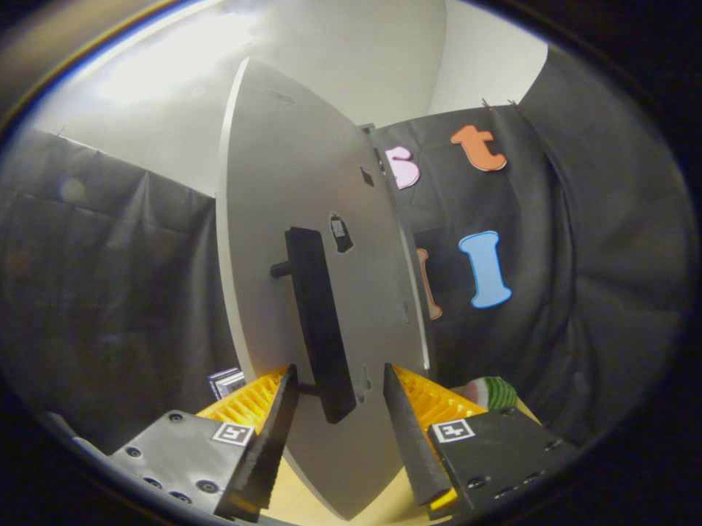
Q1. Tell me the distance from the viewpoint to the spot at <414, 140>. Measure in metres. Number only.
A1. 0.88

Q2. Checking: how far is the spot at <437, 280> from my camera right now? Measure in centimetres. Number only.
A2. 83

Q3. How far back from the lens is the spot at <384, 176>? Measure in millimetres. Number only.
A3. 453

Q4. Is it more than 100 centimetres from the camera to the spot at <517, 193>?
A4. No

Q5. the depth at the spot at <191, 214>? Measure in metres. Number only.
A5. 0.98

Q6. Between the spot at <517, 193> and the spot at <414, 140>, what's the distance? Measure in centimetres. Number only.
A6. 49

